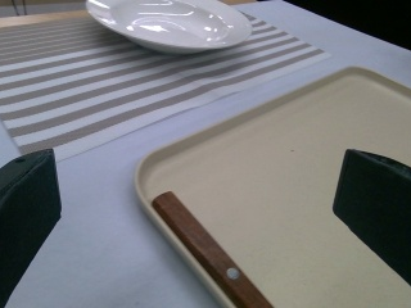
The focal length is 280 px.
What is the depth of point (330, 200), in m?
0.21
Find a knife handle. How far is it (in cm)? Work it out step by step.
Position in the image: (203, 251)
Edges: (200, 264), (220, 247)
Apparent size = √((220 − 200)² + (264 − 247)²) = 26 px
True size ≈ 1.4 cm
Depth = focal length × true size / apparent size = 280 × 1.4 / 26 = 15.1 cm
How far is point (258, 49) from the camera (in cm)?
40.4
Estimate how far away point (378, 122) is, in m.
0.30
